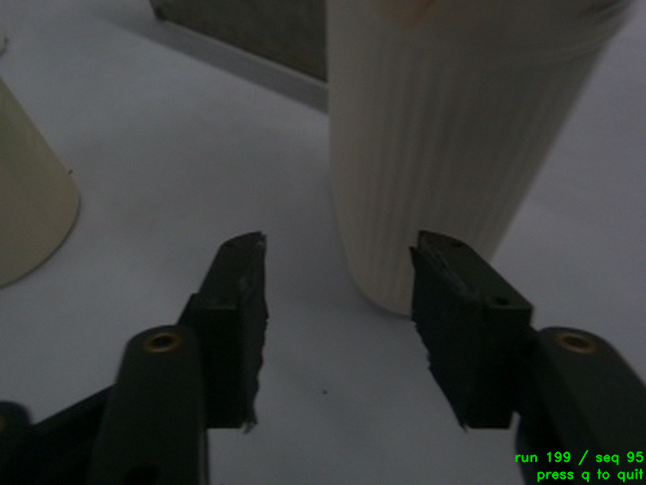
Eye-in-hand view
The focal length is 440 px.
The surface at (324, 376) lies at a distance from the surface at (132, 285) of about 9.3 cm.
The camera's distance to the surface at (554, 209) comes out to 20.4 cm.
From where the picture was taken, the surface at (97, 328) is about 17.7 cm away.
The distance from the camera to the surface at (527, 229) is 19.9 cm.
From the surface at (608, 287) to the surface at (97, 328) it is 20.9 cm.
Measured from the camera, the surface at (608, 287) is 18.1 cm away.
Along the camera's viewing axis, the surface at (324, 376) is 16.4 cm out.
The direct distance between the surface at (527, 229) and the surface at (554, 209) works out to 1.8 cm.
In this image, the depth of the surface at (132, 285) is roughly 18.8 cm.
